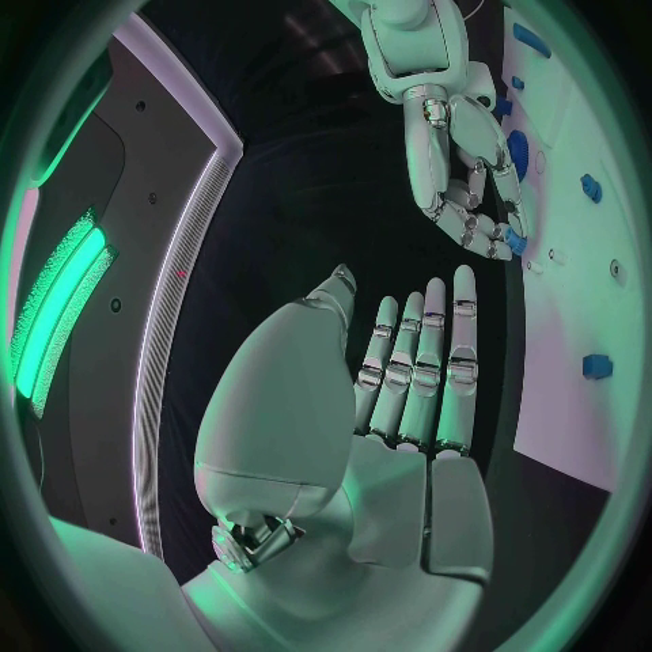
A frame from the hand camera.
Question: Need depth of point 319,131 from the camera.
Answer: It's 96.1 cm away.

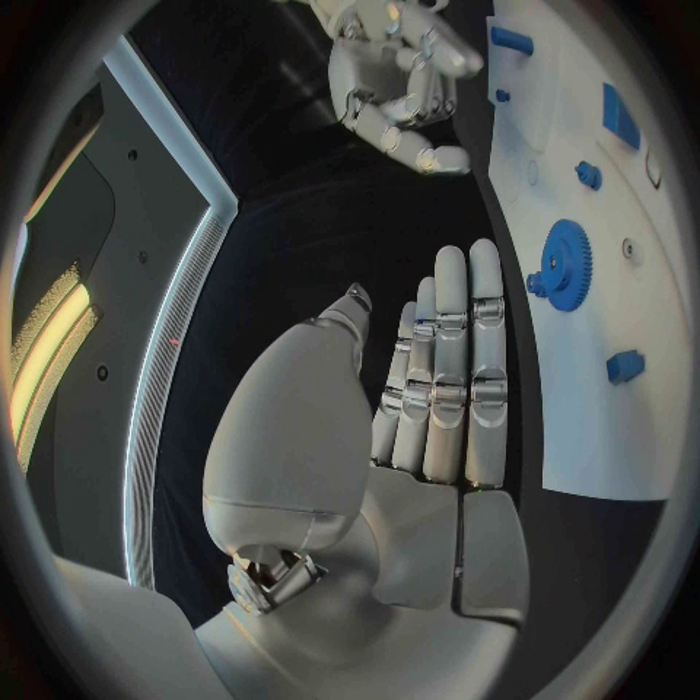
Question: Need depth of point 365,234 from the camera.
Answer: It's 78.1 cm away.

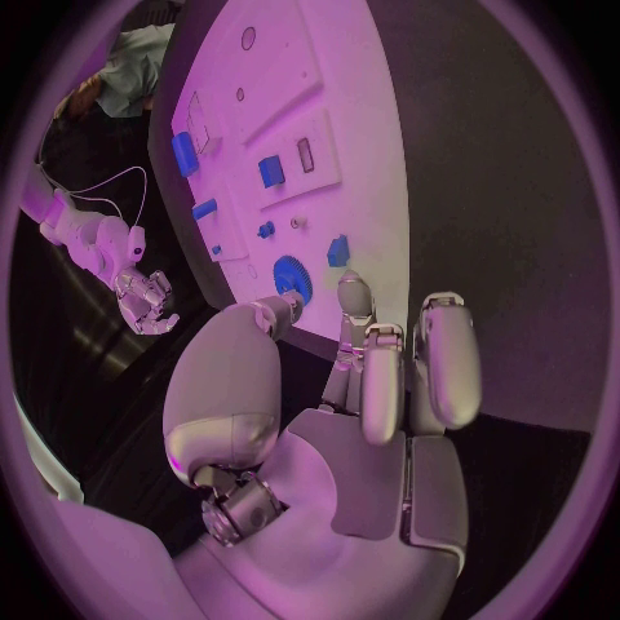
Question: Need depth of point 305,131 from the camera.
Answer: It's 11.9 cm away.

